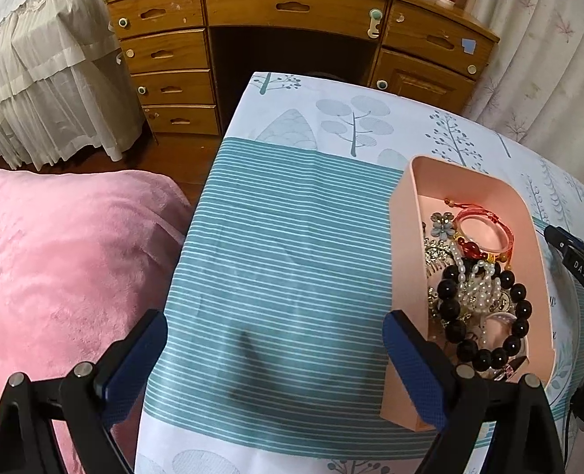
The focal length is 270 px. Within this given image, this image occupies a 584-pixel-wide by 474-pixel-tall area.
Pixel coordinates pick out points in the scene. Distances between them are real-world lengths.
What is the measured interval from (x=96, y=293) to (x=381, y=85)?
2.889 ft

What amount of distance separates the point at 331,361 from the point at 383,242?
0.094 meters

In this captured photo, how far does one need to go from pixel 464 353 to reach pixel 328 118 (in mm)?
236

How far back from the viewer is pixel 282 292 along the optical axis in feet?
0.574

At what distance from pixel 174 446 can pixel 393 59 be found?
0.902m

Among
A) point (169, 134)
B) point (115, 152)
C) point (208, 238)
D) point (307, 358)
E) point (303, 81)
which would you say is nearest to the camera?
point (307, 358)

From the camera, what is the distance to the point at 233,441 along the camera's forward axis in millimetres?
129

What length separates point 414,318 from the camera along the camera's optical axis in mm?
139

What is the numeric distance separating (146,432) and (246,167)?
21.5 cm

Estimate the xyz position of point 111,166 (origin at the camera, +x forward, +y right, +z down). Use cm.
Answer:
(99.7, -80.0, -32.0)

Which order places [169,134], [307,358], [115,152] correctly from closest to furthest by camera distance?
[307,358], [115,152], [169,134]

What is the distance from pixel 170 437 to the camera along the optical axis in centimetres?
12.5

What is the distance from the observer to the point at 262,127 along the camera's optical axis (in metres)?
0.241

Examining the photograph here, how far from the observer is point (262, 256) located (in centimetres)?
18.5

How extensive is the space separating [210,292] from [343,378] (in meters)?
0.102

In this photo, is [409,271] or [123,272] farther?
[123,272]

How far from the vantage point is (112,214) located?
0.333 m

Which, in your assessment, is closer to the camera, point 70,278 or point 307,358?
point 307,358

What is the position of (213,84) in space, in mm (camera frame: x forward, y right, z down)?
(798, -258, -520)

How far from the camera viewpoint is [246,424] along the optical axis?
0.444 feet

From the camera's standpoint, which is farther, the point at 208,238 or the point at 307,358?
the point at 208,238

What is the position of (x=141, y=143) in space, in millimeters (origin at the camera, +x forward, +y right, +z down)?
(1057, -676, -432)

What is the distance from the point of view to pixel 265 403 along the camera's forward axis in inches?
5.63
